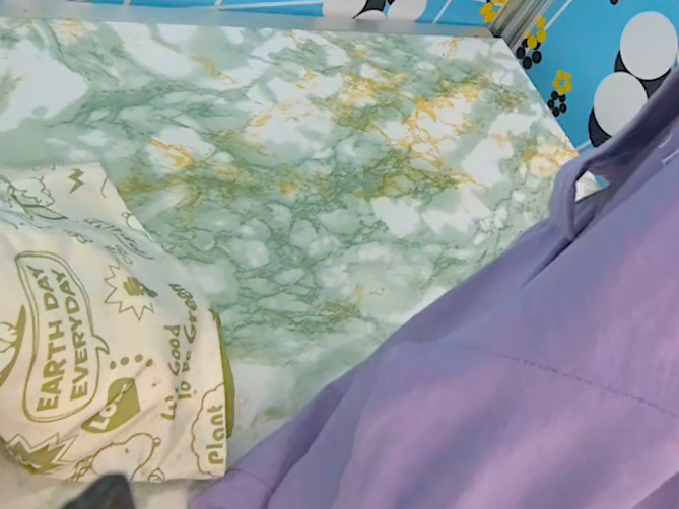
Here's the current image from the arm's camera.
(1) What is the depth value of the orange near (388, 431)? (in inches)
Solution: I can't spot any orange.
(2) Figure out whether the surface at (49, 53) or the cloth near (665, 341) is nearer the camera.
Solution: The nearer one is the cloth near (665, 341).
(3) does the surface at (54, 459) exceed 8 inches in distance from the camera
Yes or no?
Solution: Yes.
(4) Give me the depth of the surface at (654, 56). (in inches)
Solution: It's roughly 29.1 inches from the lens.
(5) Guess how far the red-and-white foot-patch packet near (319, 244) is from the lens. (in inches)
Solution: No red-and-white foot-patch packet in view, so I can't say.
